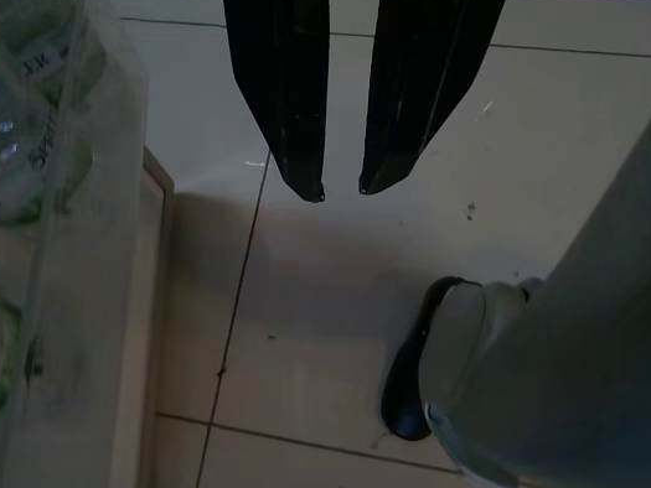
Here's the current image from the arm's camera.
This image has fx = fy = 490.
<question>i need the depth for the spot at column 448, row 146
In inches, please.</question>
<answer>About 25.3 in from the camera.</answer>
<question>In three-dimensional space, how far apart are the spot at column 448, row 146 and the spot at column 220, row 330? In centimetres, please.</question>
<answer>Best guess: 37.0 cm.</answer>
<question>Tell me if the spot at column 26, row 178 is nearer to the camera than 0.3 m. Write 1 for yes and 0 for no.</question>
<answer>1</answer>
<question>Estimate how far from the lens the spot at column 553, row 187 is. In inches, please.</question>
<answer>Approximately 24.1 in.</answer>
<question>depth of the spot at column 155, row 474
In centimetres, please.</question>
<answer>It's about 55.1 cm away.</answer>
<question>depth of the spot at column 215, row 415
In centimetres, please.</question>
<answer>The camera is 56.6 cm from the spot at column 215, row 415.</answer>
